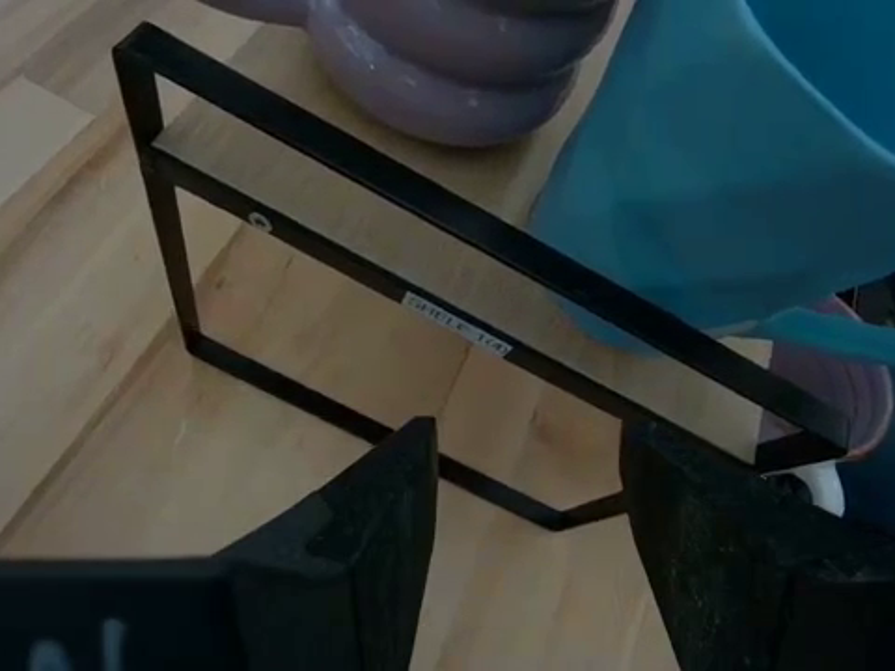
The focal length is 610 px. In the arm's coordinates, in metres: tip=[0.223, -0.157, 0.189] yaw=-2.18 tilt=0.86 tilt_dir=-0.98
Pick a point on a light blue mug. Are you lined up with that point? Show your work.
Light blue mug: pixel (813, 151)
Going straight down, the gripper lands at: (335, 551)
Error right in the picture ≈ 0.030 m
Error up in the picture ≈ 0.043 m
Picture right, in the arm's axes = (cos(yaw), sin(yaw)) = (cos(-2.18), sin(-2.18)) = (-0.572, -0.820)
Picture up, in the arm's axes = (-sin(yaw), cos(yaw)) = (0.820, -0.572)
Move = error right × picture right + error up × picture up = 0.030 × (-0.572, -0.820) + 0.043 × (0.820, -0.572) = (0.018, -0.049) m
Goal = tip + move = (0.223, -0.157) + (0.018, -0.049) = (0.241, -0.206) m
Length of the move = √(0.018² + (-0.049)²) = 0.052 m
Lined up (within 0.02 m)? 0.052 ≥ 0.02, so no
